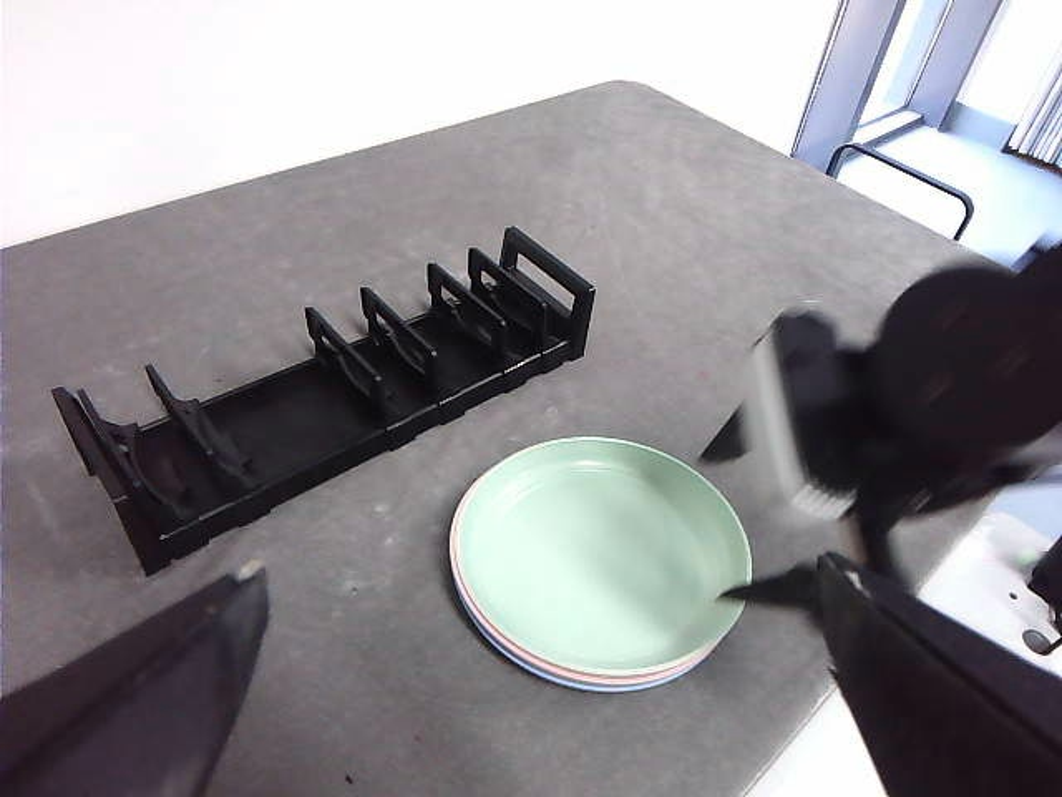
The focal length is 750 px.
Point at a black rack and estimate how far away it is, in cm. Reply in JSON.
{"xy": [332, 392], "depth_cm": 63.5}
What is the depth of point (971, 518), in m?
0.622
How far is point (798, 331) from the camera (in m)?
0.343
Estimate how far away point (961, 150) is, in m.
3.182
